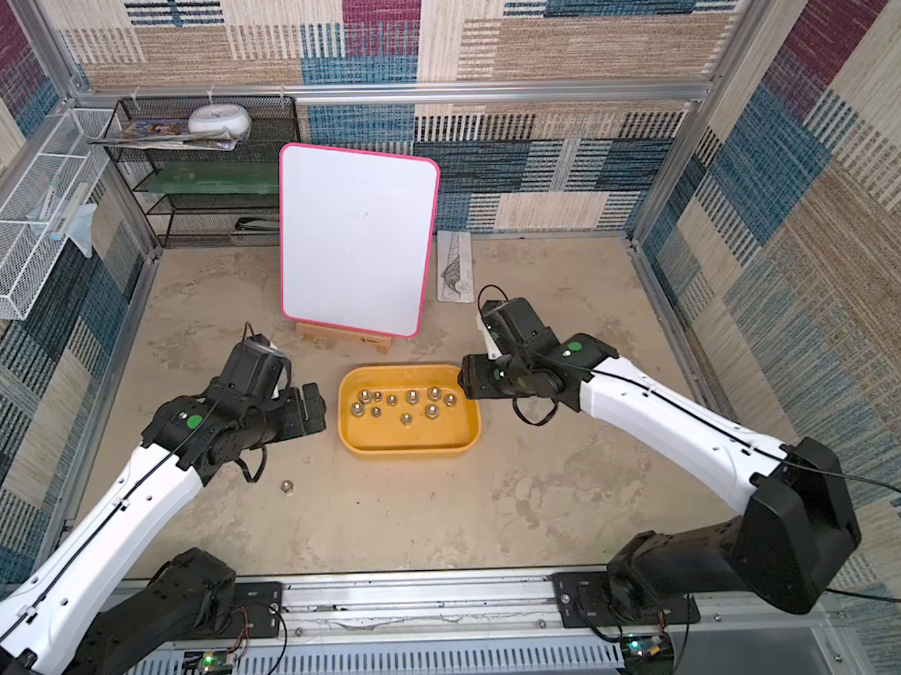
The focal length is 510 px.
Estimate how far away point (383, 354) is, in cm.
102.5
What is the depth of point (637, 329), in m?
1.061
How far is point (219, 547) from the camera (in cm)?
81.3
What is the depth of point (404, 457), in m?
0.894
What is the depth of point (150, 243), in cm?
123.0
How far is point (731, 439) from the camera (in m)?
0.465
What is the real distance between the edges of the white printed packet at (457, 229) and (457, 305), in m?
0.209
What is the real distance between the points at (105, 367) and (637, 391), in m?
0.999
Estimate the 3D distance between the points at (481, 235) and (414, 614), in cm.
82.4
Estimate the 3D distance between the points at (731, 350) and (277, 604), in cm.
91.1
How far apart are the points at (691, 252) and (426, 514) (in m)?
0.770
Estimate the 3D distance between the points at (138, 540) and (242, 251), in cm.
81.2
